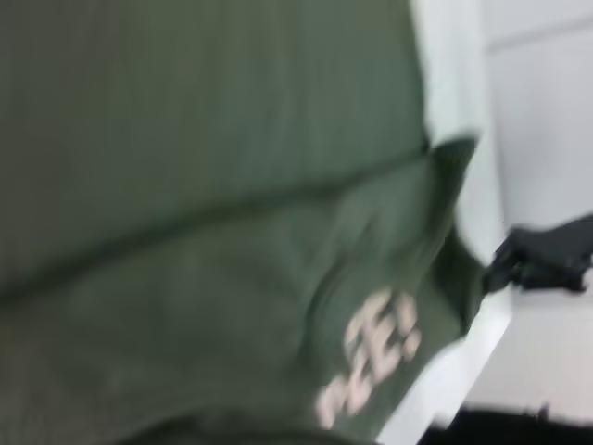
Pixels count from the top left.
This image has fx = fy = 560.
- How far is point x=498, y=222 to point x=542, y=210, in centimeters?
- ~11.5 centimeters.
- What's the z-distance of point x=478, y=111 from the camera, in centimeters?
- ~73.8 centimeters.
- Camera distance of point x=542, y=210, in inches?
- ~33.9 inches.
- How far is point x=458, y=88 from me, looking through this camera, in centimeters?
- ~65.2 centimeters.
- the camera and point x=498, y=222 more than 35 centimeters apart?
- Yes.
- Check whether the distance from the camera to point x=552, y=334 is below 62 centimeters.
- No.
